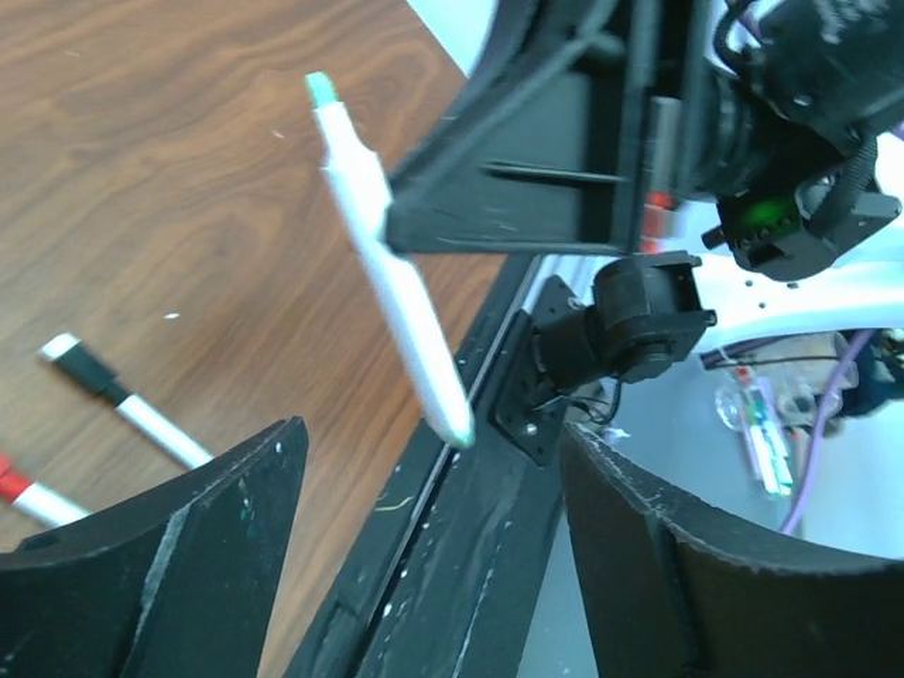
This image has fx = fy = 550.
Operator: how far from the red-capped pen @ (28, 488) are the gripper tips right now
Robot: It measures 18.9 cm.
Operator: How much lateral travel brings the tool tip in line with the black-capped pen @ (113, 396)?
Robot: 15.5 cm to the left, more or less.
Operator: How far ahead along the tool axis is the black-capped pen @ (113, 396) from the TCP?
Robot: 7.4 cm more.
